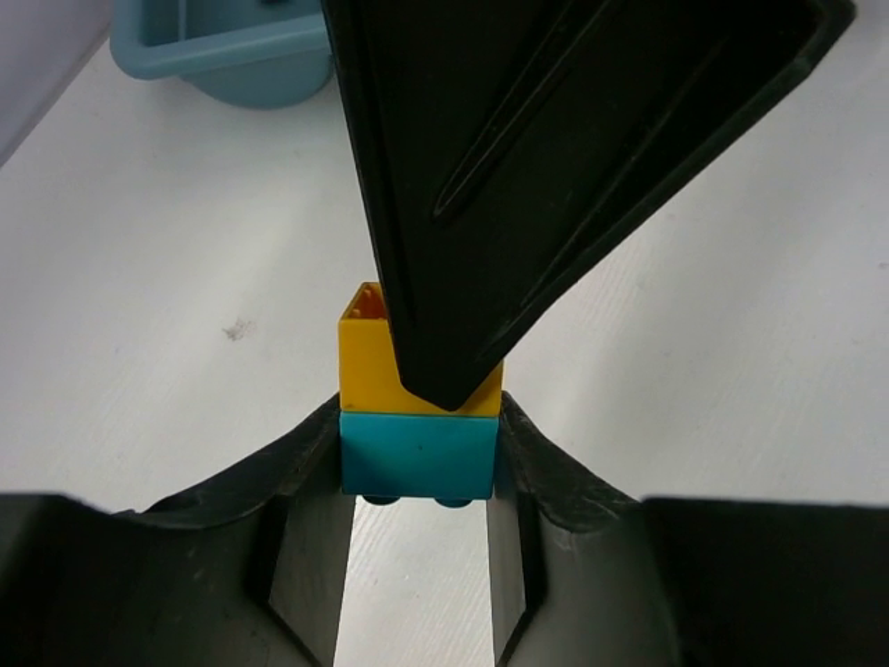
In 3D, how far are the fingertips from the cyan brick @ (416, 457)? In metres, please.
Around 0.04 m, I'd say.
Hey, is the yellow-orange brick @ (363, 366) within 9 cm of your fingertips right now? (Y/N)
Y
